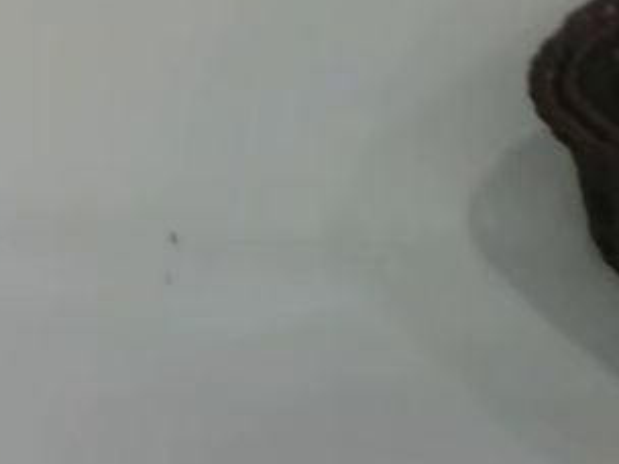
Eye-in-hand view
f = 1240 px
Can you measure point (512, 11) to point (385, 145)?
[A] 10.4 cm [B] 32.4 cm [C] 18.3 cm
[A]
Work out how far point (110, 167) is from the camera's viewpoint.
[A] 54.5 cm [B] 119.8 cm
[A]
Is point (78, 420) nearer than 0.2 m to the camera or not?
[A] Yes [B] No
[B]
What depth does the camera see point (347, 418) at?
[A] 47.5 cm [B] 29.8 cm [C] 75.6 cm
[A]
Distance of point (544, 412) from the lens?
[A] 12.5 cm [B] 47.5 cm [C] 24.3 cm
[B]
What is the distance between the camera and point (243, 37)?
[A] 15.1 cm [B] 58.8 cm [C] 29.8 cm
[B]
